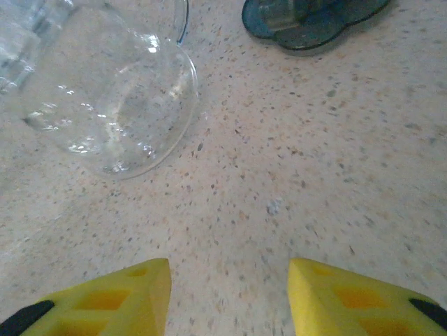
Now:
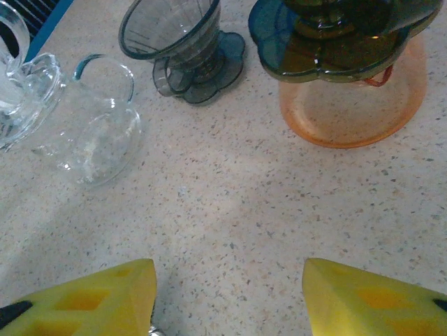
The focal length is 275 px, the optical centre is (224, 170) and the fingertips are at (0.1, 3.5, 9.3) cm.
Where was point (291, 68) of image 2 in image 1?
out of view
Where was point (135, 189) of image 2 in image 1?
[187, 189]
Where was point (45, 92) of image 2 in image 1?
[28, 7]
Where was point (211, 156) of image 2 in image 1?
[332, 148]
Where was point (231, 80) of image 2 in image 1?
[373, 10]
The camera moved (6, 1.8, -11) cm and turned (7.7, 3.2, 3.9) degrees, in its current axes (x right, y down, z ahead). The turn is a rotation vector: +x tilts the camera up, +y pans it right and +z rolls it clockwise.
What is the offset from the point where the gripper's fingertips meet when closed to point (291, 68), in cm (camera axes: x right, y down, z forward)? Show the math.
Match in image 1: out of view, so can't triangulate
Estimated depth ~ 14.3 cm
Right of the camera = (x - centre x) * depth / focal length = (291 - 224) * 14.3 / 275 = 3.5 cm
Down from the camera = (y - centre y) * depth / focal length = (68 - 170) * 14.3 / 275 = -5.3 cm
From the fingertips = (right, down, depth) - fingertips = (3.5, -5.3, 14.3) - (0.1, 3.5, 9.3) = (3.4, -8.8, 5.0) cm
Between the fingers? no
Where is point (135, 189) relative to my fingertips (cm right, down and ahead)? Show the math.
Match in image 1: (187, 189)
Lens distortion: small
Corrected for the turn = (187, 189) rotated by (-7.7, -3.2, -3.9) degrees = (173, 230)
Shift in y = 230 - 189 = 41 px
Pixels from centre = 230 - 170 = 60 px
Depth = (focal length * move down - pixels from centre * move ahead) / shift = (275 * 1.8 - 60 * (-11)) / 41 = (495 - (-660)) / 41 = 1155 / 41 = 28.2 cm
Right of the camera ~ -9.3 cm
Down from the camera ~ 1.9 cm
From the fingertips = (right, down, depth) - fingertips = (-9.3, 1.9, 28.2) - (0.1, 3.5, 9.3) = (-9.4, -1.6, 18.9) cm
Between the fingers? no
